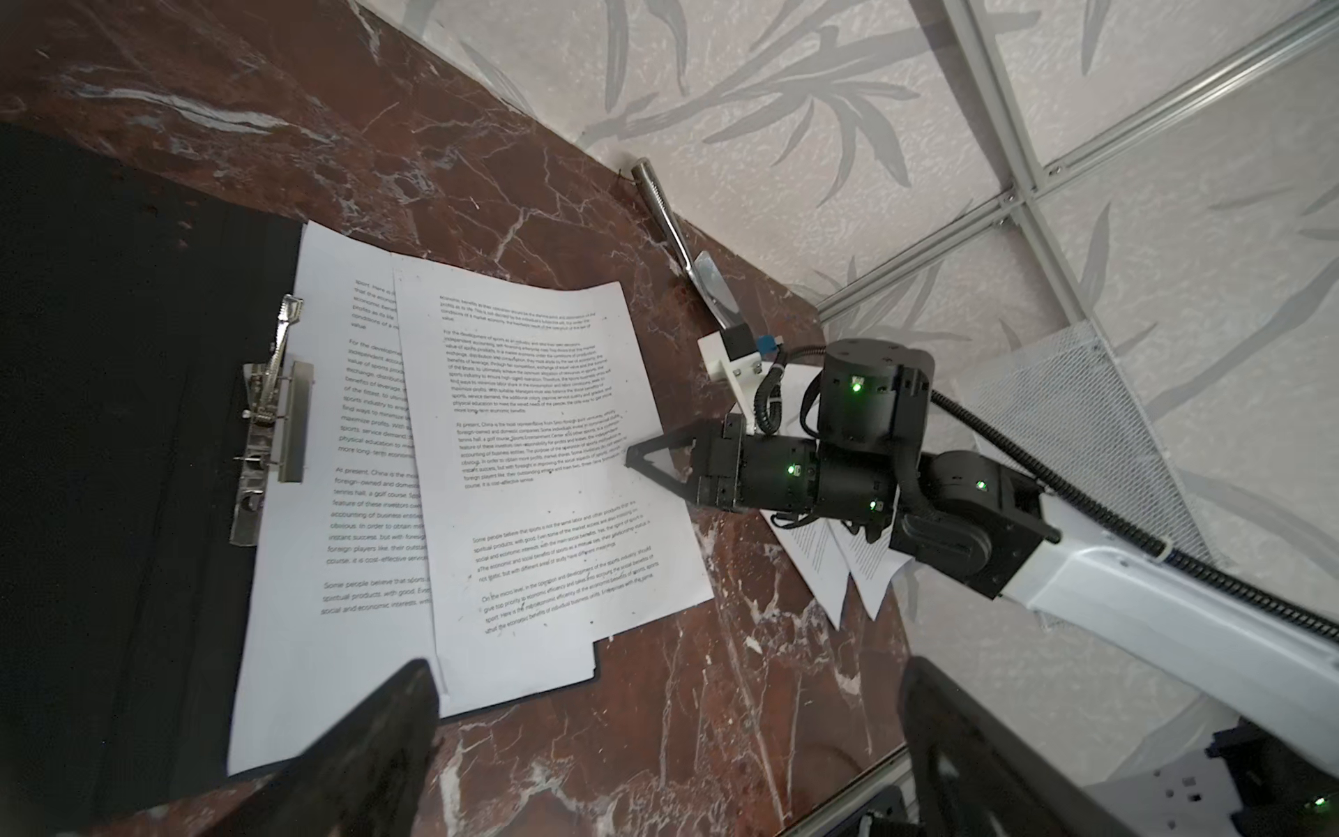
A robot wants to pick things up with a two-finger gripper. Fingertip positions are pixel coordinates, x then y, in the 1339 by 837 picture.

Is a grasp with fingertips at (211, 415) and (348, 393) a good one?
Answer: Yes

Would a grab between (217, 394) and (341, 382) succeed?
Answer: Yes

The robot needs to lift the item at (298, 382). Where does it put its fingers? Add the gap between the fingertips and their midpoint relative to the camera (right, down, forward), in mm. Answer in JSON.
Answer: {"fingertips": [[231, 398], [330, 397]], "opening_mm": 46, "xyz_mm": [-228, -11, 279]}

